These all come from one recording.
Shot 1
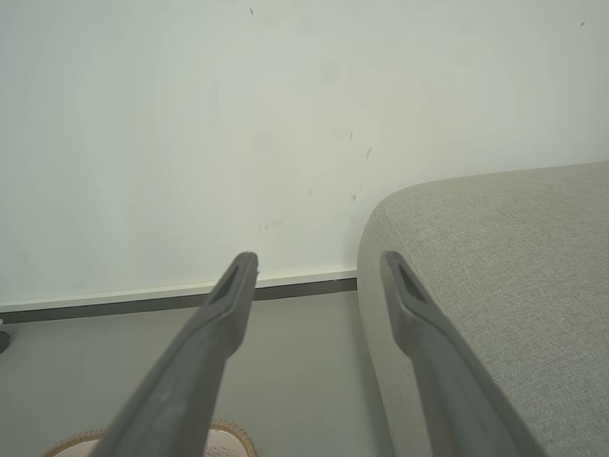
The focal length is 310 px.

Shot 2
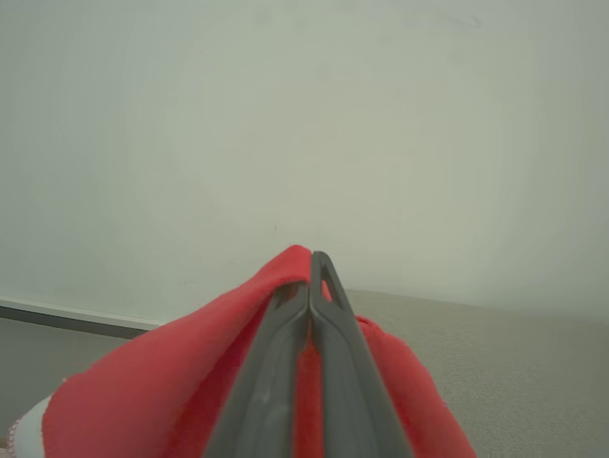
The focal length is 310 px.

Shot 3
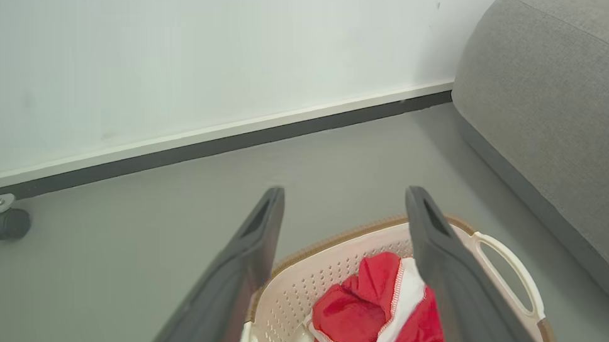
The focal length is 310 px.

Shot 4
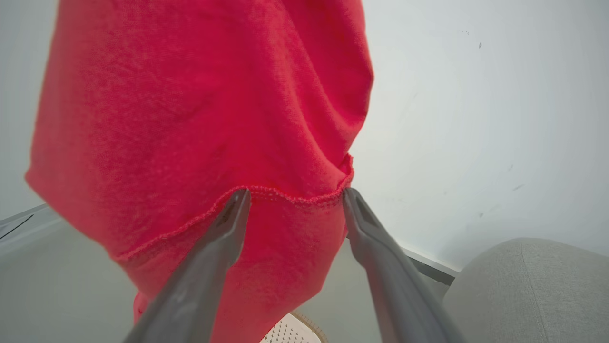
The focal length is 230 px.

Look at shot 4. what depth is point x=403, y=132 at around 549 mm
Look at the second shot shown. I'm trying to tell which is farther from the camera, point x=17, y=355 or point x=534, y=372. point x=17, y=355
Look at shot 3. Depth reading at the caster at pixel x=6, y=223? around 546 mm
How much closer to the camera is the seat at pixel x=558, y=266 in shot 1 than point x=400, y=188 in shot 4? 358 mm
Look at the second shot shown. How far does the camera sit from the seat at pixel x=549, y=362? around 430 mm
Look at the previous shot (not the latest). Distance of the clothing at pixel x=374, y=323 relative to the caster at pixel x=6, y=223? around 625 mm
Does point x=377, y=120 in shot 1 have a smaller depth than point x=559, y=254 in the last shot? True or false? false
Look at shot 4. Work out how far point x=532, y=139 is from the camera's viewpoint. around 428 mm
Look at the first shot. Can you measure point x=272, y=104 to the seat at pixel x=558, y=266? around 486 mm
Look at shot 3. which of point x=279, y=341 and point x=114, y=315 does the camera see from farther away point x=114, y=315
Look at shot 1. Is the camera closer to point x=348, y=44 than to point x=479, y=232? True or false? false
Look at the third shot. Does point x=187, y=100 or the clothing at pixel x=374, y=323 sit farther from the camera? point x=187, y=100
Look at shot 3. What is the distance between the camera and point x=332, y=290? around 419 mm
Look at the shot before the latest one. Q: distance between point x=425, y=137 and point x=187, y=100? around 510 mm
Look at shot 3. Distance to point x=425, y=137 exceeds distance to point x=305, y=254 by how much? around 334 mm
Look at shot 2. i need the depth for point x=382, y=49 around 554 mm
